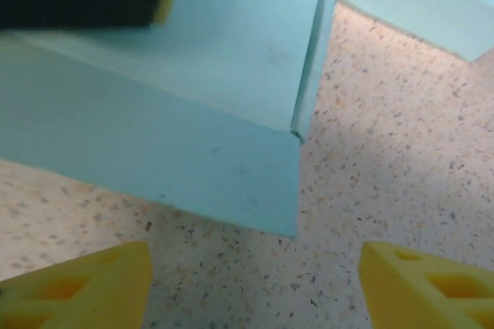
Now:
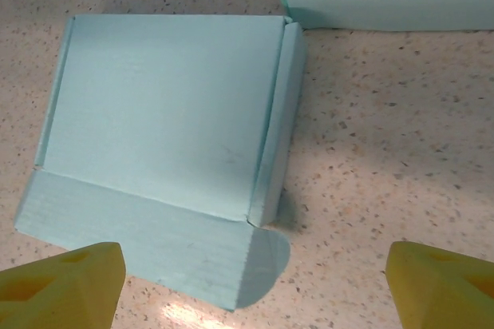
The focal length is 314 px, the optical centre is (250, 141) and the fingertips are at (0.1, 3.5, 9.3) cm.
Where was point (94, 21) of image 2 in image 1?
out of view
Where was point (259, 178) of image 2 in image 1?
[308, 84]
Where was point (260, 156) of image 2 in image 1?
[307, 63]
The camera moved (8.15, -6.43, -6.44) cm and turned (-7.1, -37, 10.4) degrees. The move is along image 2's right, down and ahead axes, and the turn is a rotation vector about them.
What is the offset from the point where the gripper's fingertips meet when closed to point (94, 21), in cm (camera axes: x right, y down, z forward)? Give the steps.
Same point in image 1: out of view, so can't triangulate
Estimated depth ≈ 19.4 cm
Right of the camera = (x - centre x) * depth / focal length = (94 - 250) * 19.4 / 314 = -9.6 cm
Down from the camera = (y - centre y) * depth / focal length = (21 - 141) * 19.4 / 314 = -7.4 cm
From the fingertips = (right, down, depth) - fingertips = (-9.6, -7.4, 19.4) - (0.1, 3.5, 9.3) = (-9.7, -10.9, 10.1) cm
Between the fingers? no
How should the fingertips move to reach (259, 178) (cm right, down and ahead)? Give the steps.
Same point in image 1: (308, 84)
Lens distortion: small
Corrected for the turn = (308, 84) rotated by (7.1, 37, -10.4) degrees = (575, -34)
Disparity in x = 575 - 259 = 316 px
Pixels from centre = 575 - 250 = 325 px
Depth = (focal length * move right - pixels from centre * move ahead) / disparity = (314 * 8.15 - 325 * (-6.44)) / 316 = (2559.1 - (-2093)) / 316 = 4652.1 / 316 = 14.7 cm
Right of the camera = (x - centre x) * depth / focal length = (259 - 250) * 14.7 / 314 = 0.4 cm
Down from the camera = (y - centre y) * depth / focal length = (178 - 141) * 14.7 / 314 = 1.7 cm
From the fingertips = (right, down, depth) - fingertips = (0.4, 1.7, 14.7) - (0.1, 3.5, 9.3) = (0.3, -1.8, 5.4) cm
Between the fingers? no
